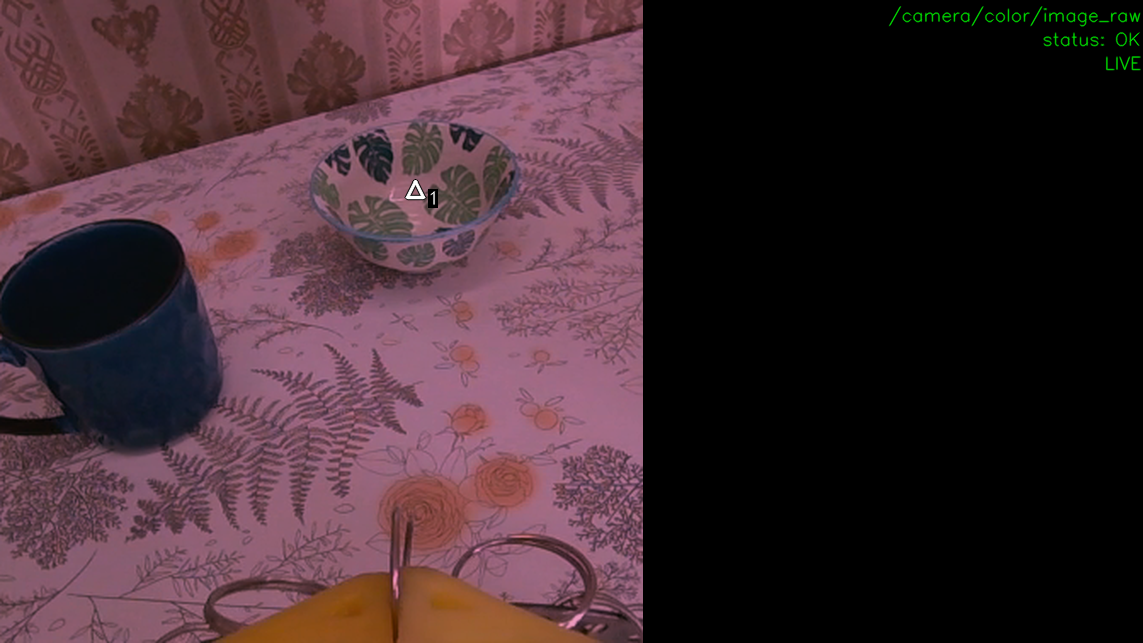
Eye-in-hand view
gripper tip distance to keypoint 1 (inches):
15.0
